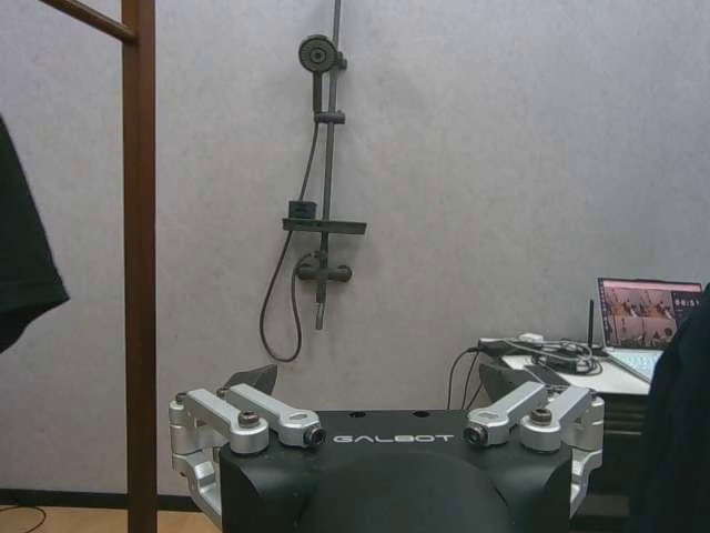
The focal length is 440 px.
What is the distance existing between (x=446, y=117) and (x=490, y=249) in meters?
0.50

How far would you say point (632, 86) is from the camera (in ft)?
5.04

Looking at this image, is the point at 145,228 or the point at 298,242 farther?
the point at 298,242

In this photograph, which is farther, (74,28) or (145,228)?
(74,28)

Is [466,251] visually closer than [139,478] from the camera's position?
No

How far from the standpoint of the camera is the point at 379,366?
1.63m

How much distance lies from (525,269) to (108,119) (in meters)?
1.59

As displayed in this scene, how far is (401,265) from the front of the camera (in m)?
1.59

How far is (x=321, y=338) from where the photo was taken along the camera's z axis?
5.295 ft

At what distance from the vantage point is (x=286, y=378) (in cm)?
162.4

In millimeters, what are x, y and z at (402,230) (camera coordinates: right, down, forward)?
(160, -151, 1579)

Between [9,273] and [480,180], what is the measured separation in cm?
146.2

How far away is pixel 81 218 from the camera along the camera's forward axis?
156.1 cm

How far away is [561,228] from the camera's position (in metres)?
1.58

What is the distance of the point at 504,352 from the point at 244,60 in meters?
1.32

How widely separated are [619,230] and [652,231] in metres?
0.12

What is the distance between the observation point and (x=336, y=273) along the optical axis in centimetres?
154.9

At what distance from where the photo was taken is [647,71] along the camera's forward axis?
153.0 cm

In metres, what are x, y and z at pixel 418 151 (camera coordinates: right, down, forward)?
(0.217, -0.429, 1.551)

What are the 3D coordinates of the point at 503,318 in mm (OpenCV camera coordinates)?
(538, 170, 1615)

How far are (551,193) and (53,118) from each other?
1.80 metres
